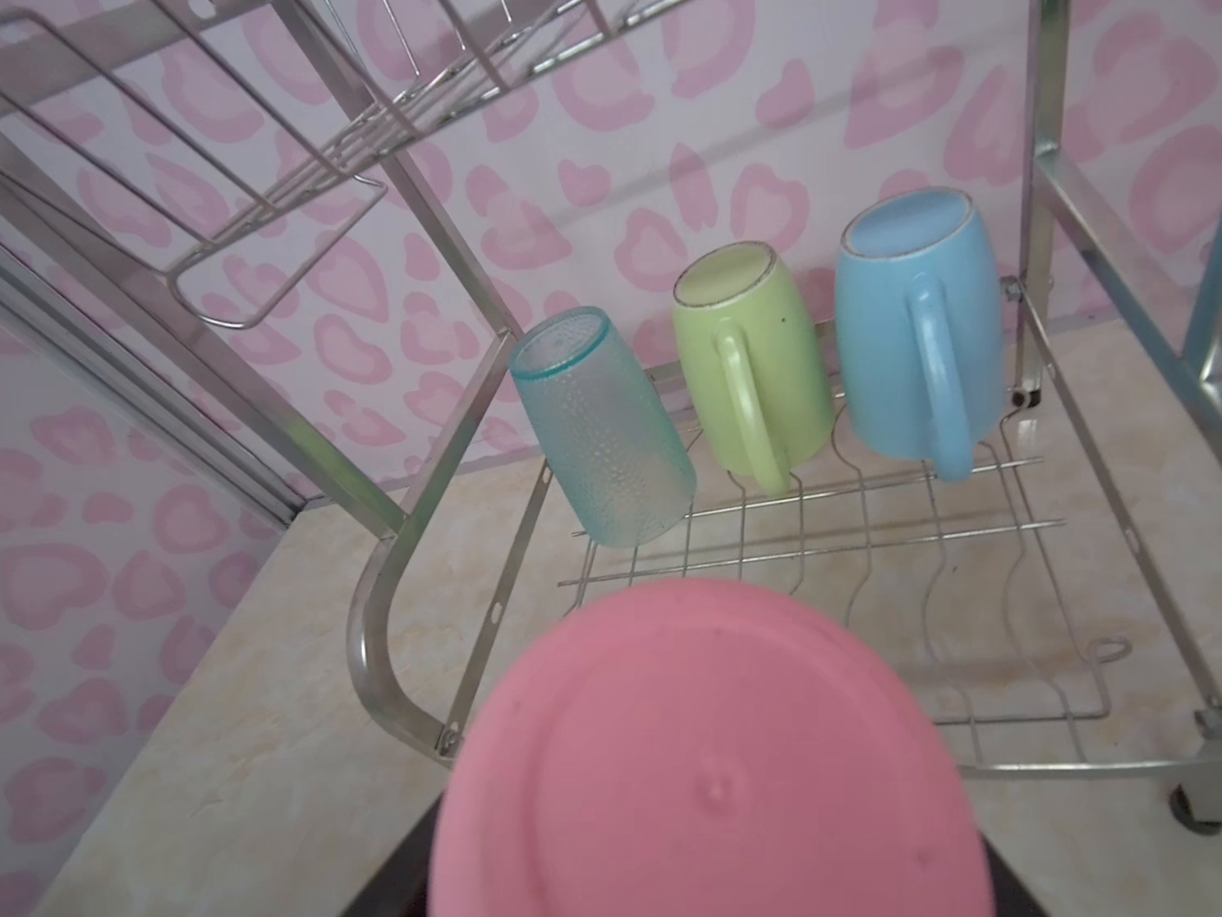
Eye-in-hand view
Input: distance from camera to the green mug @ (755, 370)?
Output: Roughly 281 mm.
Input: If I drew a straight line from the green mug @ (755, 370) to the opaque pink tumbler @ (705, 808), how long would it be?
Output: Roughly 242 mm.
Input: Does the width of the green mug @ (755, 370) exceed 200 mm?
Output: Nope.
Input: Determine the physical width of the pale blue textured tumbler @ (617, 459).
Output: Roughly 68 mm.
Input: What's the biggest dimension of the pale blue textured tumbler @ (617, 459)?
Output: Roughly 128 mm.
